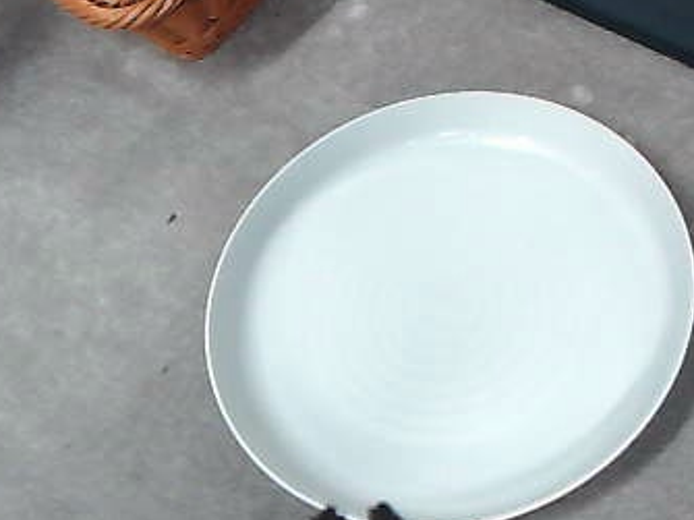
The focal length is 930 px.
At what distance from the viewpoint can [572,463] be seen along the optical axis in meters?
0.311

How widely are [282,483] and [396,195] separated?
0.436 feet

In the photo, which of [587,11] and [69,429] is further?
[587,11]

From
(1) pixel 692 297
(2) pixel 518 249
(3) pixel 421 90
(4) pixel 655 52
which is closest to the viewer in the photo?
(1) pixel 692 297

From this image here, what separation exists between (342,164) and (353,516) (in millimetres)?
155

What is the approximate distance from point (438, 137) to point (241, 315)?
112 mm

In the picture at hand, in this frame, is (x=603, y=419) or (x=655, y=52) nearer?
(x=603, y=419)

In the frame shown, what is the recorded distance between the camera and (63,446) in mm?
383

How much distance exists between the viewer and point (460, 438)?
333 millimetres

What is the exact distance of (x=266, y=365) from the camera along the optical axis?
1.206ft

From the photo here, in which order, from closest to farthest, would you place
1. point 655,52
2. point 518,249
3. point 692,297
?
point 692,297, point 518,249, point 655,52

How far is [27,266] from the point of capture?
17.26 inches

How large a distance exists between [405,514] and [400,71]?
210 mm

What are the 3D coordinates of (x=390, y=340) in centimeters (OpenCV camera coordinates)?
(1.7, 3.1, 36.1)

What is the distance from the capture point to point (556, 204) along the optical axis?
0.369 m

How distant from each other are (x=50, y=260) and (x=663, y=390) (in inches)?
10.95

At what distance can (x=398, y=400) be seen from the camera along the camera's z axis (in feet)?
1.139

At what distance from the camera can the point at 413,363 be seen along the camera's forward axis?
0.353 metres

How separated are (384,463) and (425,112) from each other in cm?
15.1

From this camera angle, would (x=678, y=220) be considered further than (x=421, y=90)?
No

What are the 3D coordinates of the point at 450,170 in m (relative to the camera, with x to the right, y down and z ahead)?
(0.043, -0.037, 0.392)

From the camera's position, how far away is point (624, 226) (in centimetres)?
35.5

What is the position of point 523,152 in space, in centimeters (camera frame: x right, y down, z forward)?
(7.2, -4.4, 38.5)
